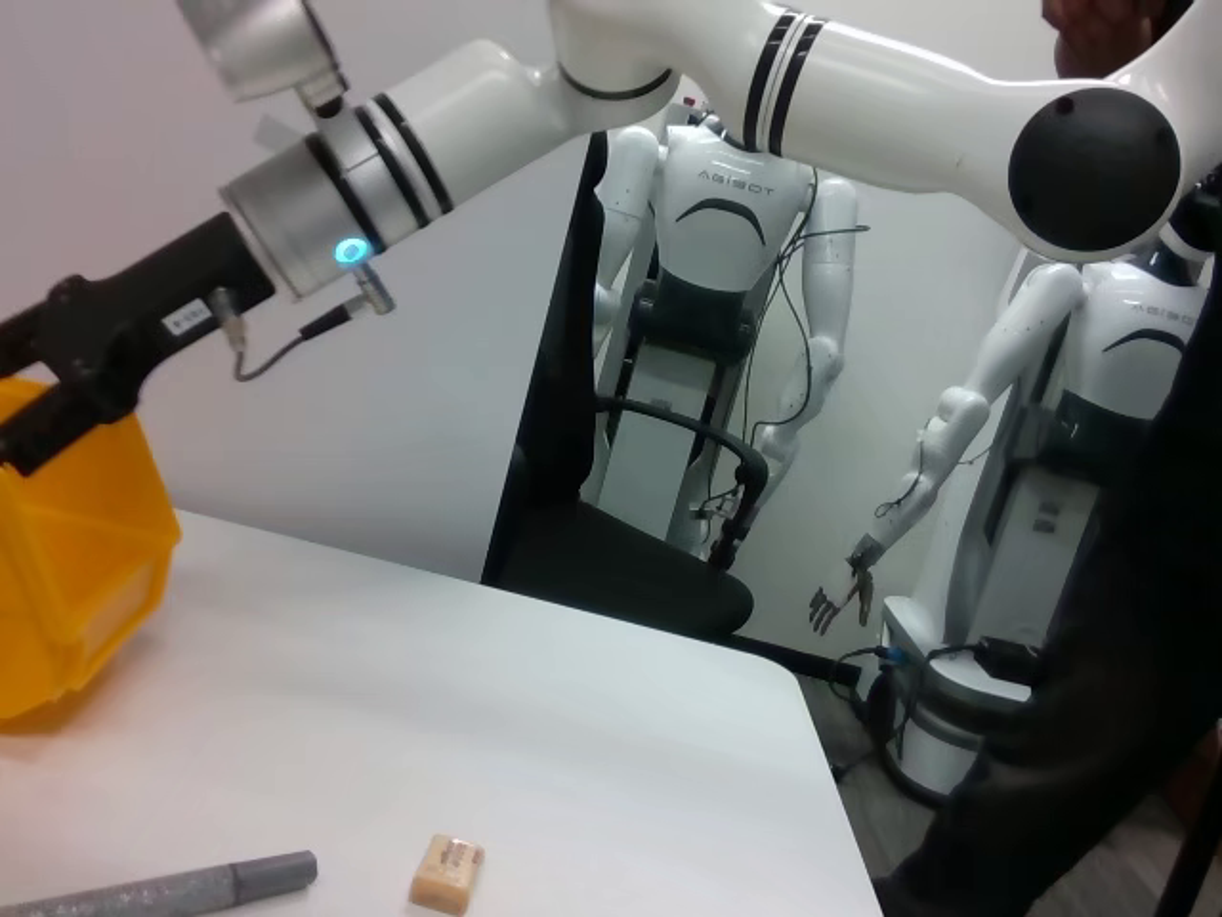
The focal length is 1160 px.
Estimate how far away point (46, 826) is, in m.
0.44
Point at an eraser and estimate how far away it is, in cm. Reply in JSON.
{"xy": [445, 872], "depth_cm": 45.1}
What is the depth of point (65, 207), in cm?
77.6
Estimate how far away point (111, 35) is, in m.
0.75
